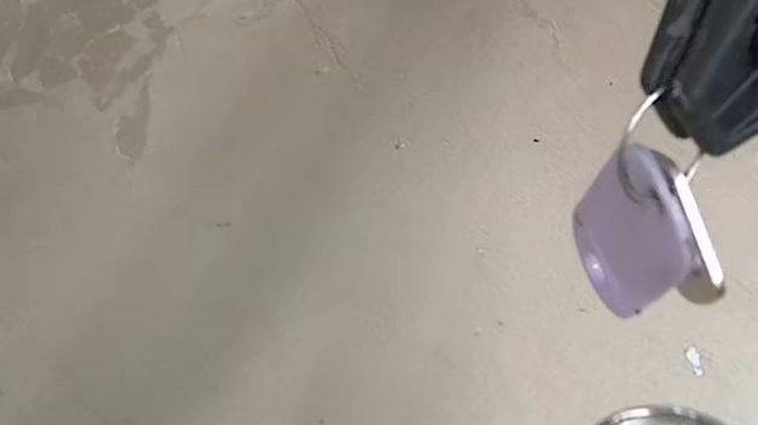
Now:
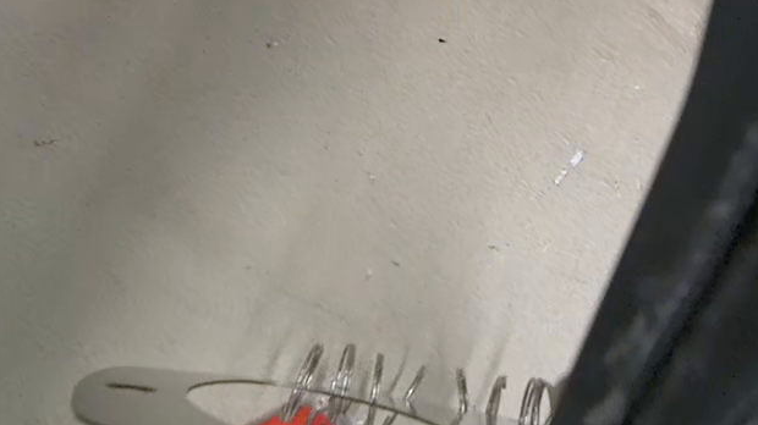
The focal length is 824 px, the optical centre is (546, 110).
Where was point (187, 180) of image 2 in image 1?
[332, 252]
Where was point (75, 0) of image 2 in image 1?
[252, 116]
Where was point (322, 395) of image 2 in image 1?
out of view
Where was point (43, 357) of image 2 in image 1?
[215, 394]
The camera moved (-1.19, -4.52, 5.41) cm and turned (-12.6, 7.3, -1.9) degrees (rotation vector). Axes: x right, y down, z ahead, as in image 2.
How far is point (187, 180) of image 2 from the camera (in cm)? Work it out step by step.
Match in image 1: (332, 252)
Lens distortion: small, but non-square pixels can throw off triangulation
Estimated depth ≈ 28.2 cm
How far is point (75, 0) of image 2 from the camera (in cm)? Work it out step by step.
Match in image 1: (252, 116)
Lens distortion: small, but non-square pixels can throw off triangulation
Estimated depth ≈ 29.0 cm
